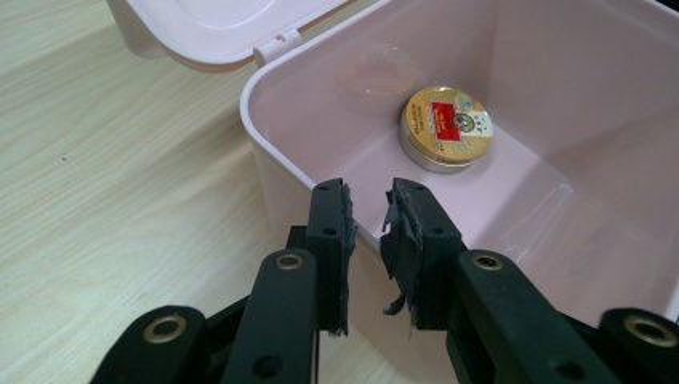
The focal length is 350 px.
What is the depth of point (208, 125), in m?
0.275
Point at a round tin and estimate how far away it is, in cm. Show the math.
Position in the image: (445, 125)
Endpoints: (406, 105), (481, 154)
Span in the image = sqrt((481 - 406)^2 + (154 - 105)^2) = 90 px
Actual span: about 6.7 cm
Distance = focal length * actual span / span in the image = 350 * 6.7 / 90 = 26.1 cm
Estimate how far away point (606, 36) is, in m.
0.208
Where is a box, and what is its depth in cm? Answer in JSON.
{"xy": [562, 202], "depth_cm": 27.1}
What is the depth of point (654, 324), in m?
0.057
